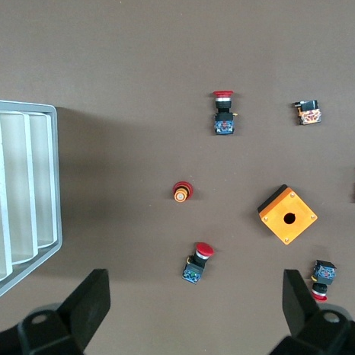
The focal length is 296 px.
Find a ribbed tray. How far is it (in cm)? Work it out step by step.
Position in the image: (20, 206)
Edge pixels: (18, 102), (18, 281)
Size in pixels = 281 - 102 = 179 px
True size: about 28.5 cm
Distance from the camera = focal length * true size / size in pixels = 296 * 28.5 / 179 = 47.1 cm
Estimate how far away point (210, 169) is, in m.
0.58
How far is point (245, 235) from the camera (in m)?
0.61
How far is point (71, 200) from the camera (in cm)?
59.0
